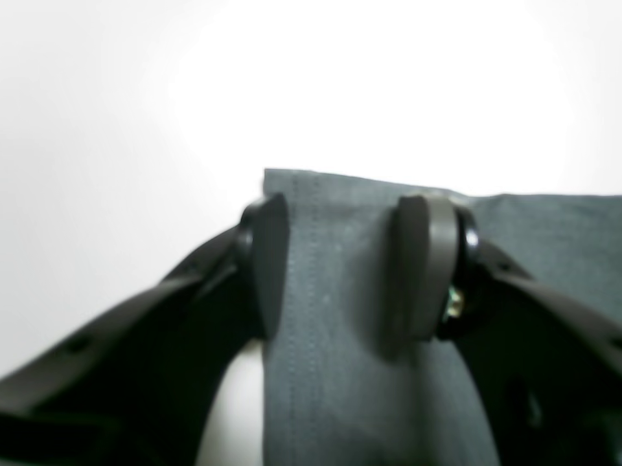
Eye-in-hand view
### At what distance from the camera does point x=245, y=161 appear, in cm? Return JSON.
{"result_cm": 12.6}

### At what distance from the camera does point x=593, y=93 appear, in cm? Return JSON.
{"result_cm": 12.3}

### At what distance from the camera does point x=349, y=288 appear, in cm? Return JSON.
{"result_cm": 11.9}

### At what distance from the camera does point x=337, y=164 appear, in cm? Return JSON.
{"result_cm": 12.6}

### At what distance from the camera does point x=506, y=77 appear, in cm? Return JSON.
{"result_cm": 12.5}

